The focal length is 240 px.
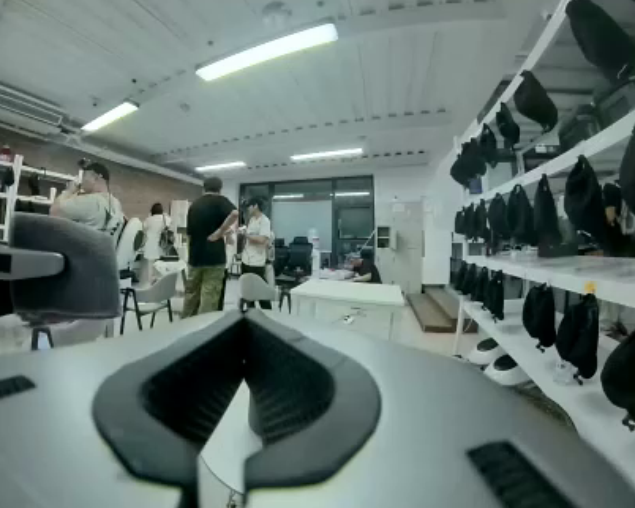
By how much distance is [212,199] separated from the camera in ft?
6.95

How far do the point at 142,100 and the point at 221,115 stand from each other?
3.908 ft

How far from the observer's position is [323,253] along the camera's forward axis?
5663 mm

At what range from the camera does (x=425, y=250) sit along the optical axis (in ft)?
15.55

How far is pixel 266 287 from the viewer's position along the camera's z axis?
2356 mm

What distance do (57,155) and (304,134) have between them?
13.994 ft

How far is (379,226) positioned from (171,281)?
4.05 meters

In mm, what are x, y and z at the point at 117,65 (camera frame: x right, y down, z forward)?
(-2002, -1915, 1371)

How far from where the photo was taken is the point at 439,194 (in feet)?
15.28

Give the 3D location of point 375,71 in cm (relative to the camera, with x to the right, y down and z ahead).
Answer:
(74.4, -189.8, 215.8)

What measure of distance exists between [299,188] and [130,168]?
12.581 ft

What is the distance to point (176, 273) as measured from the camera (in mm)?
2006

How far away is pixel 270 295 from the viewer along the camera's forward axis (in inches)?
91.63

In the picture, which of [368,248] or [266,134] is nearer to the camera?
[266,134]

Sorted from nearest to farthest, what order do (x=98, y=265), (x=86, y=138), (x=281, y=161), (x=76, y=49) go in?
(x=98, y=265)
(x=76, y=49)
(x=86, y=138)
(x=281, y=161)

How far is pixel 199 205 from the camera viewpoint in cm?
208.9

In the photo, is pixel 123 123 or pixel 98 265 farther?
pixel 123 123

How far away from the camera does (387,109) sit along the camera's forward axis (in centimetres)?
303.0

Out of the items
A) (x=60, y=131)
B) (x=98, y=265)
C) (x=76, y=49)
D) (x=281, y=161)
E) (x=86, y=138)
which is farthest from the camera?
(x=281, y=161)

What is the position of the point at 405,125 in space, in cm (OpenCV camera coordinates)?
(138.9, -180.6, 323.8)

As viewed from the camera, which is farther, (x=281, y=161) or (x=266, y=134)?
(x=281, y=161)

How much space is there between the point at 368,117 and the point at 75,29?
150.12 inches

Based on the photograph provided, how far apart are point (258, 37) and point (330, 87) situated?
116.3 cm
